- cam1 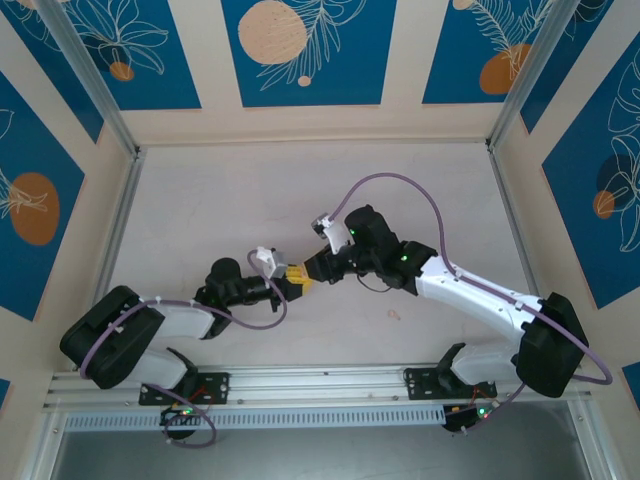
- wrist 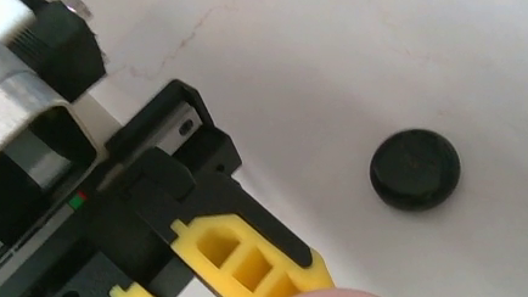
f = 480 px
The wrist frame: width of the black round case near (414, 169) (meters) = 0.05
